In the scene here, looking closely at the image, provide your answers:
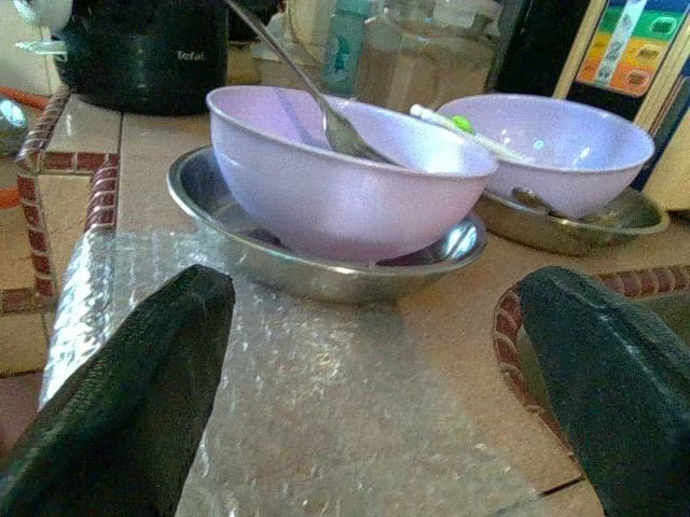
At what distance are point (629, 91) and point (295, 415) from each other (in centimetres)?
38.1

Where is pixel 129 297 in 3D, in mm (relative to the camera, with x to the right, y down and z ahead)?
(-92, 19, 182)

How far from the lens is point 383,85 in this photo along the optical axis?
43.3 cm

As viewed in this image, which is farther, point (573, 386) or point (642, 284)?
point (642, 284)

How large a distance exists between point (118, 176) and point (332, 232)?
17.7cm

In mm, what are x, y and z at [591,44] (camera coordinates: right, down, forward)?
(218, -185, 384)

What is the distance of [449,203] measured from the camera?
180 mm

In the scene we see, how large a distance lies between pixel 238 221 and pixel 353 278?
0.092 metres

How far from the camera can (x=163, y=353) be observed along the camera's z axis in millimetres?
64

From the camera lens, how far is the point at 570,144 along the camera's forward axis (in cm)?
33.6

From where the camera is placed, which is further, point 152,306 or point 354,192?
point 354,192

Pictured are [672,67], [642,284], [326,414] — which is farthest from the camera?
[672,67]

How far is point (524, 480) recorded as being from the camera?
0.442 feet

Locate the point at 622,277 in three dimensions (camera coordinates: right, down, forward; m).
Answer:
(0.183, 0.017, 0.286)

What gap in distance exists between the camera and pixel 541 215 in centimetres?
26.6

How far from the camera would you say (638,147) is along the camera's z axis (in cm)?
29.1

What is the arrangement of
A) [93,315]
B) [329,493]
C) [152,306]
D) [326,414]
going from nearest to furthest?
[152,306] → [329,493] → [326,414] → [93,315]

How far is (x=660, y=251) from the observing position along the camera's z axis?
0.335 metres

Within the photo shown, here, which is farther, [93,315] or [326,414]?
[93,315]

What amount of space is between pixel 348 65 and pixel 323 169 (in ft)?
1.731

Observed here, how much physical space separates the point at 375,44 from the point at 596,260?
0.297 meters

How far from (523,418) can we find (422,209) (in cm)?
8.8

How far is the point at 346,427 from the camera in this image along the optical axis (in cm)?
14.2
